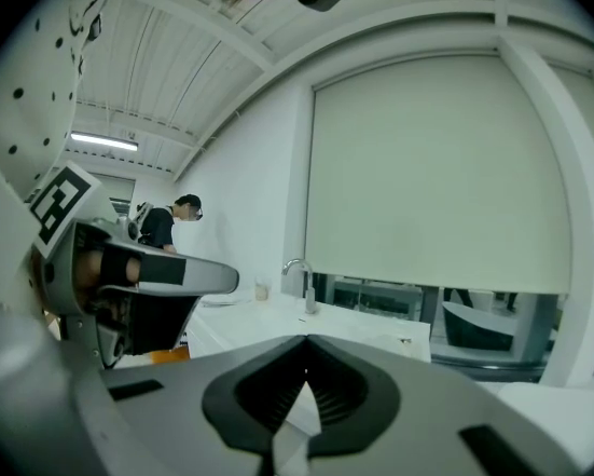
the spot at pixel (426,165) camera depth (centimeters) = 63.7
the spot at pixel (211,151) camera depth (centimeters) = 210.9
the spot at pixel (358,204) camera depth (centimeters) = 86.4
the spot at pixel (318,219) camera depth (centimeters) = 103.0
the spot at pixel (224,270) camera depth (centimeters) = 12.3
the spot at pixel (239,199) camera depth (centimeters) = 135.6
